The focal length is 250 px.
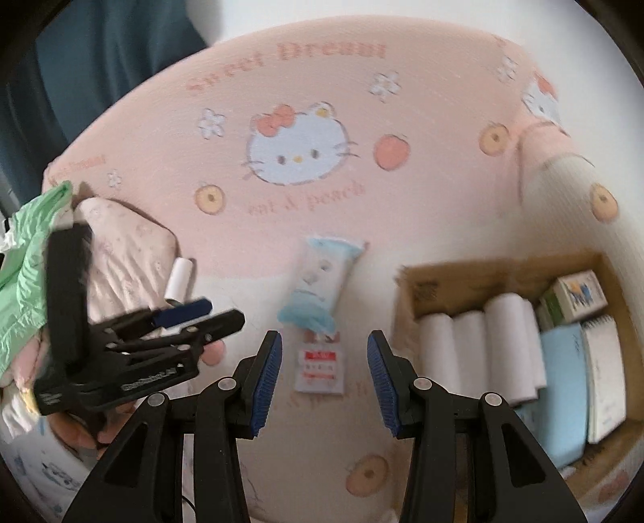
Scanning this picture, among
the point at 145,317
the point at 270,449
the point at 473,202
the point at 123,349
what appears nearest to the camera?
the point at 123,349

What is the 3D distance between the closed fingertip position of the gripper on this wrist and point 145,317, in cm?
16.1

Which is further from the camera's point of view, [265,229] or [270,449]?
[265,229]

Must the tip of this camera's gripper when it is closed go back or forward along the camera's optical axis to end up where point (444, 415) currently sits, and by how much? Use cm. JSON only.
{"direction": "back", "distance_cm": 7.2}

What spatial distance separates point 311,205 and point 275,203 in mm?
64

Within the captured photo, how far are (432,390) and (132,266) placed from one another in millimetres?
562

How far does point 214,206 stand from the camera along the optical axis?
428 mm

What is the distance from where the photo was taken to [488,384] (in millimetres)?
164

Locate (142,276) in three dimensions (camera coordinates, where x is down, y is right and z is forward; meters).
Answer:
(0.015, -0.374, 0.423)

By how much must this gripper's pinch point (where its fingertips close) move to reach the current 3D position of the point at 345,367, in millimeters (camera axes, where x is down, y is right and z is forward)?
(98, 33, 191)

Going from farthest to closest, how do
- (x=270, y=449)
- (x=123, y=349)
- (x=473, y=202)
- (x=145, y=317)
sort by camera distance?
(x=473, y=202)
(x=270, y=449)
(x=145, y=317)
(x=123, y=349)

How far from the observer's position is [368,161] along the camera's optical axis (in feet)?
1.244

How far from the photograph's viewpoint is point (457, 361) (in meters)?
0.188

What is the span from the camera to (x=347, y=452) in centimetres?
25.3

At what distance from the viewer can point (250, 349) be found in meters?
0.369

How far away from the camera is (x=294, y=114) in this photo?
334mm

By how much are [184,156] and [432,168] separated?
1.449 ft

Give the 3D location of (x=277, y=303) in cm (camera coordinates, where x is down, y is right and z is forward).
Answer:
(5.9, -7.5, 42.4)

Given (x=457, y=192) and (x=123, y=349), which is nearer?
(x=123, y=349)

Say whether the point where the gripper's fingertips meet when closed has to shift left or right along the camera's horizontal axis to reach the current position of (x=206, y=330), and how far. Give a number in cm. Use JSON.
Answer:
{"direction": "left", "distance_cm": 8.2}

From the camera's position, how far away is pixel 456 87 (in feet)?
0.903

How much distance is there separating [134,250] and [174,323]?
0.368 meters

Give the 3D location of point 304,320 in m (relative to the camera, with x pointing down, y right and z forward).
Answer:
(0.069, -0.020, 0.325)

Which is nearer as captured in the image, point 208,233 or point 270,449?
point 270,449

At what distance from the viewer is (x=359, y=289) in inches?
15.41

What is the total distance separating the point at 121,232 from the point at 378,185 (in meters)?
0.545

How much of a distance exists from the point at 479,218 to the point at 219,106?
0.501 metres
